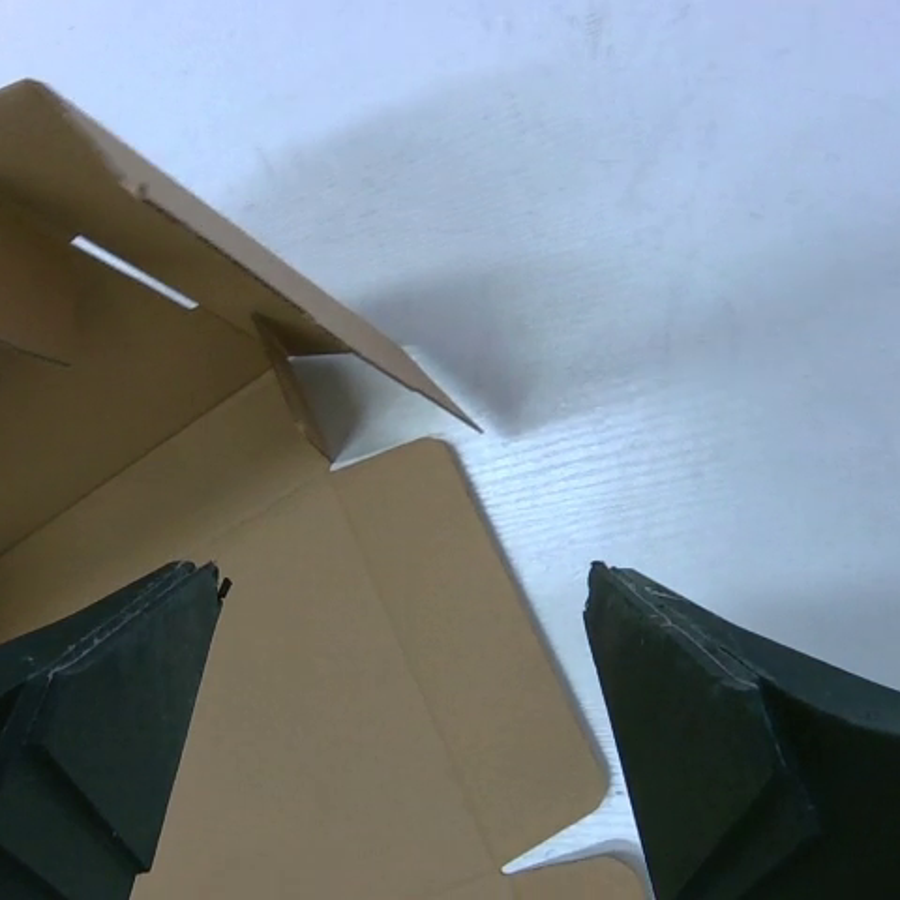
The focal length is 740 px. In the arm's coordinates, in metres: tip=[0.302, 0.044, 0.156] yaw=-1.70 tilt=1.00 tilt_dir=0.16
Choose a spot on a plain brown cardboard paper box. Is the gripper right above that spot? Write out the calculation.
Plain brown cardboard paper box: pixel (32, 432)
Where the gripper would land: (555, 518)
Offset right in the image ≈ -0.214 m
Offset up in the image ≈ 0.037 m
Image right, in the arm's axes = (cos(yaw), sin(yaw)) = (cos(-1.70), sin(-1.70)) = (-0.129, -0.992)
Image up, in the arm's axes = (-sin(yaw), cos(yaw)) = (0.992, -0.129)
Move = offset right × image right + offset up × image up = -0.214 × (-0.129, -0.992) + 0.037 × (0.992, -0.129) = (0.064, 0.208) m
Target = tip + move = (0.302, 0.044) + (0.064, 0.208) = (0.366, 0.252) m
Distance to move = √(0.064² + 0.208²) = 0.218 m
Lined up (within 0.02 m)? 0.218 ≥ 0.02, so no
